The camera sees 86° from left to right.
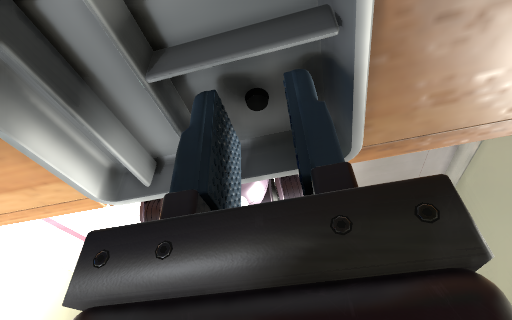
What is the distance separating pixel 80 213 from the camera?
6.058 ft

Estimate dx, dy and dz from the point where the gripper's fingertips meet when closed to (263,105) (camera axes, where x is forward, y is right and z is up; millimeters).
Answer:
(7, 2, 5)

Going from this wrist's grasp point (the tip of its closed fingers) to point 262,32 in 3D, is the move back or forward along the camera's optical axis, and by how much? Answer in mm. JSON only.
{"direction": "back", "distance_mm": 26}

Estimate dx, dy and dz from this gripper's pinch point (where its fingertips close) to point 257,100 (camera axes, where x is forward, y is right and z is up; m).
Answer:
(0.004, -0.001, 0.007)

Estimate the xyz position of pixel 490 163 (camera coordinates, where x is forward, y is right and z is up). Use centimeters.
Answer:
(125.3, 106.3, -1.6)

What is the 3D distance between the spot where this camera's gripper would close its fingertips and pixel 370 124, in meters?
0.073

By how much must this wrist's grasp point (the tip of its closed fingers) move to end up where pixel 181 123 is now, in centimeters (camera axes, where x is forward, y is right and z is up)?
(0.2, -3.7, -0.5)

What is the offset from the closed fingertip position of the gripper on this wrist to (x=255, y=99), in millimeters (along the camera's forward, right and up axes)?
(4, -2, 7)

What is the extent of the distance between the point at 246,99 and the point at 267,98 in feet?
0.034

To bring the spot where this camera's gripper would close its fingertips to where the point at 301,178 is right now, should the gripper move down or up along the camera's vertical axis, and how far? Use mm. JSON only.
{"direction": "down", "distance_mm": 28}

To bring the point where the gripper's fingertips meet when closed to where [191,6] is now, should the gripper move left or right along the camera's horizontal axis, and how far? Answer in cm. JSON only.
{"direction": "left", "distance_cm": 2.6}

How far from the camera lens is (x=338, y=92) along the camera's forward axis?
0.128m

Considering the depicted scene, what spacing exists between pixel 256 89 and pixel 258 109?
0.034ft

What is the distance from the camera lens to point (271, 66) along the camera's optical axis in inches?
4.93

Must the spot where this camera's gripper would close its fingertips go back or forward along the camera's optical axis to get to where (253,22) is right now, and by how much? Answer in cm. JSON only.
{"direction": "back", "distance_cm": 2.0}

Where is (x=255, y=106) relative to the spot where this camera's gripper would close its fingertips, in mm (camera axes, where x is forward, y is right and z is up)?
(7, -2, 4)

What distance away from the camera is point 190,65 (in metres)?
0.103

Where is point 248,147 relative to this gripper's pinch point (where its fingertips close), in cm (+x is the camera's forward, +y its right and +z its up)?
(3.4, -0.6, -1.5)

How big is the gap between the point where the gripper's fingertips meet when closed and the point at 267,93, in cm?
1.3
